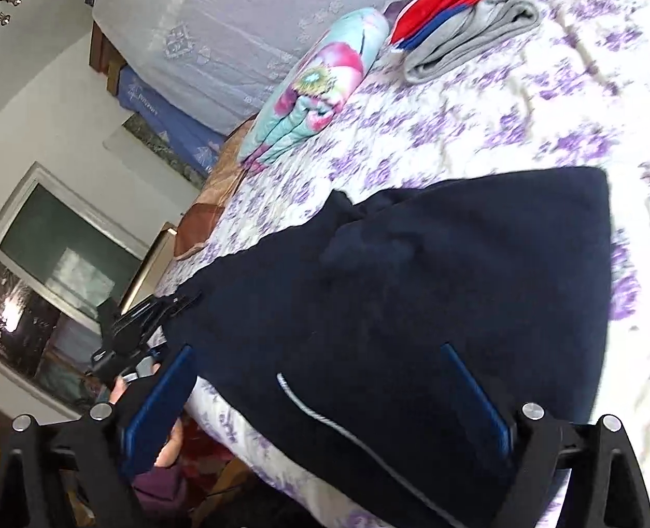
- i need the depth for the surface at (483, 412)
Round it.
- 7 centimeters
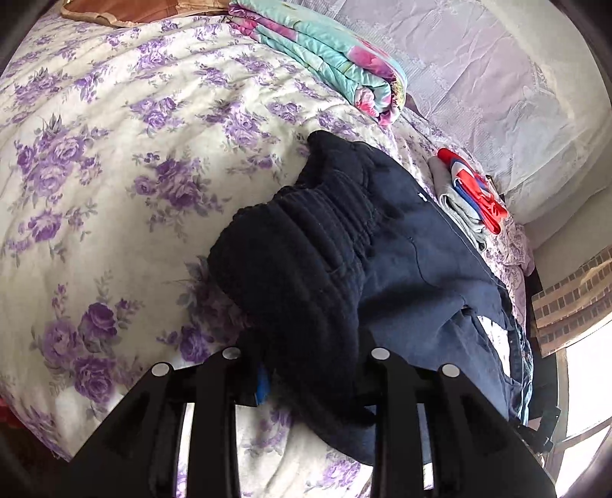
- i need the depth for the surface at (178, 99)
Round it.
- 15 centimeters
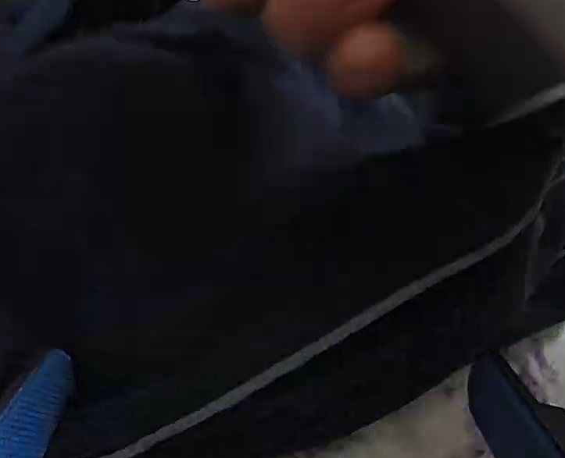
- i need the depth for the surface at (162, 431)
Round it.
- 10 centimeters
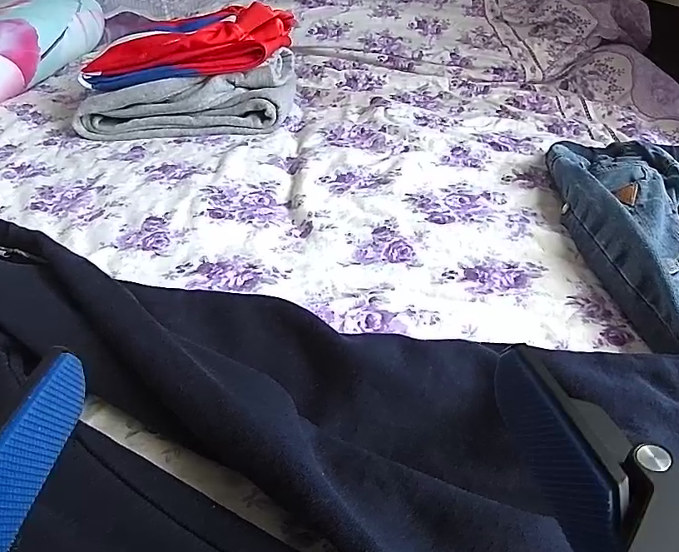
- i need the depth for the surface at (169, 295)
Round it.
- 25 centimeters
